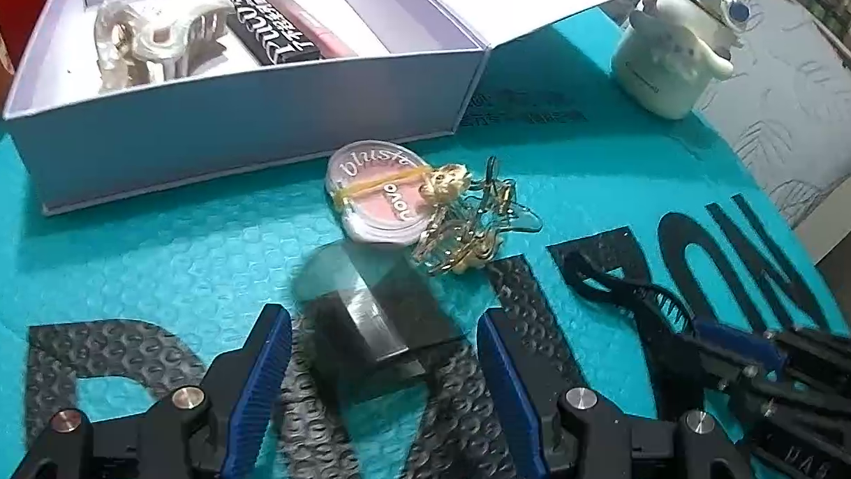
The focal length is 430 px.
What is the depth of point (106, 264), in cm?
14.9
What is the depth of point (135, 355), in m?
0.130
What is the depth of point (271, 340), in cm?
10.2
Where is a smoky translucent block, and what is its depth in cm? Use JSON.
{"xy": [375, 332], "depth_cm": 15.8}
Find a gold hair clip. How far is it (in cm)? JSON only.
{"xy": [465, 225], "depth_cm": 16.6}
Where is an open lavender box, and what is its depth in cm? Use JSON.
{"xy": [241, 121], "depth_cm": 17.1}
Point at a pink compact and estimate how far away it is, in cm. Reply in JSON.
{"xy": [382, 192], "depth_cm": 18.8}
